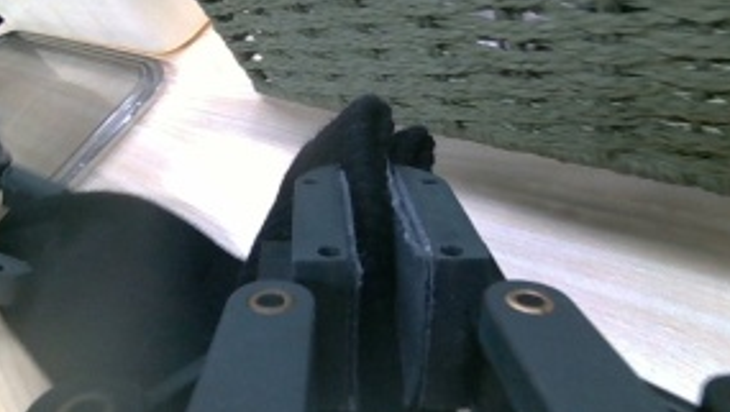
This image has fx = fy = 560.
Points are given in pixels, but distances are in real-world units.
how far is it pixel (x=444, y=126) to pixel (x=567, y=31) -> 68 mm.
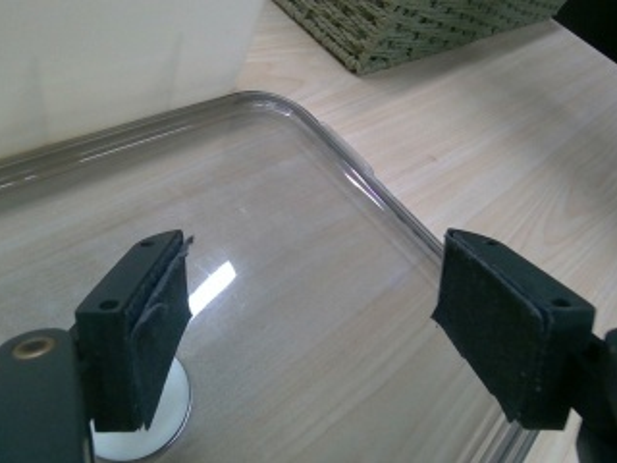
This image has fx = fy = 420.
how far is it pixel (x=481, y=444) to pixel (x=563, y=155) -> 249 mm.
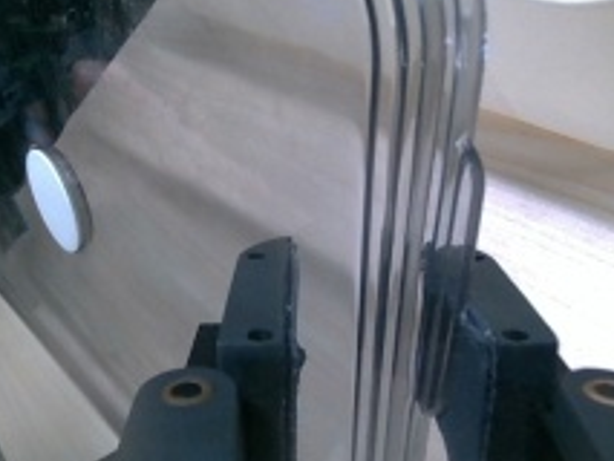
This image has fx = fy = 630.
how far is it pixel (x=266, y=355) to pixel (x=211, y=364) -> 10 mm.
